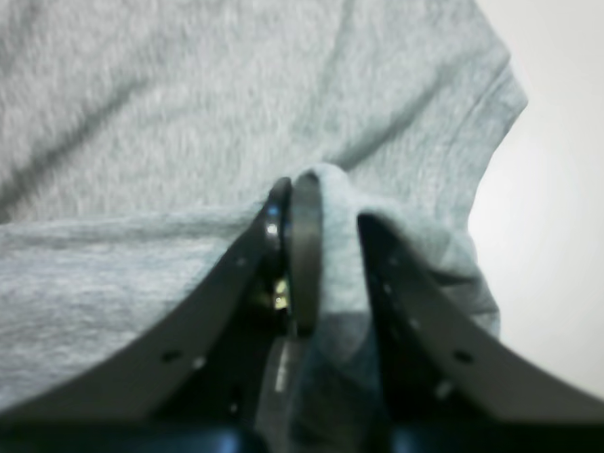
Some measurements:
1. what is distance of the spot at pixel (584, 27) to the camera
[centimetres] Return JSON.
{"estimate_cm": 18.3}
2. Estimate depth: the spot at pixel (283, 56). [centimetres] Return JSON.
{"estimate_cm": 17.6}
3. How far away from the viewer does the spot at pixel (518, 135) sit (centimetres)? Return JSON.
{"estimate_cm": 17.2}
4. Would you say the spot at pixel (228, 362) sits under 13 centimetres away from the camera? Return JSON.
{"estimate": true}
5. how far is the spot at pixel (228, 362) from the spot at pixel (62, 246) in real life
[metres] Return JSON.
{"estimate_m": 0.112}
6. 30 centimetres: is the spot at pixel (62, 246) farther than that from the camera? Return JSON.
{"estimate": false}
